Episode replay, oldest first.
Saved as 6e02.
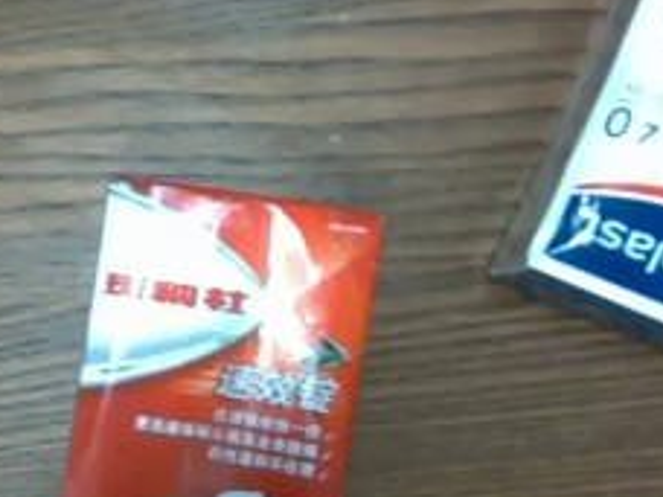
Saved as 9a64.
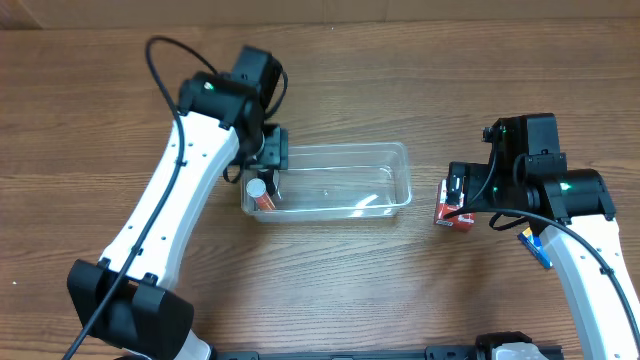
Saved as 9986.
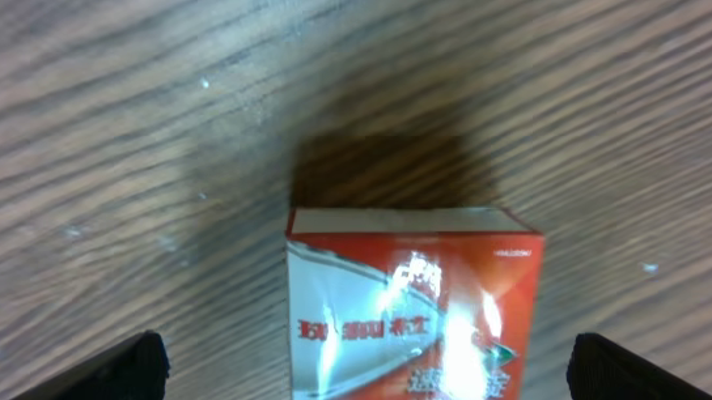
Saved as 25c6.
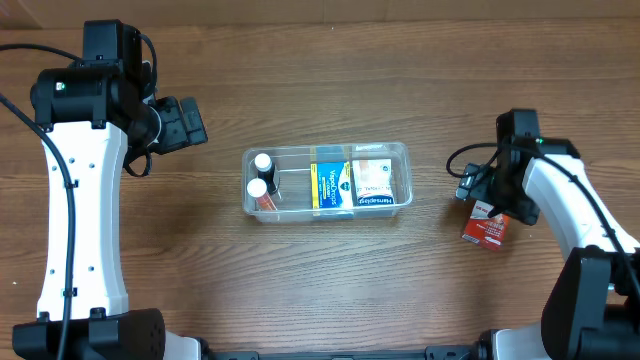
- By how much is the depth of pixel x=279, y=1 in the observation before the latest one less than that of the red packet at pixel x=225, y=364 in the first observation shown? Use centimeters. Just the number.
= 11.6
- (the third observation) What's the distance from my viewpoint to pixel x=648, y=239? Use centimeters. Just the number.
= 14.9
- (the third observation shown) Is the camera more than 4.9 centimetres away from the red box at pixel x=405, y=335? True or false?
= True
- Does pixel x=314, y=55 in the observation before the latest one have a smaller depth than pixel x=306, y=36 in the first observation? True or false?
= True
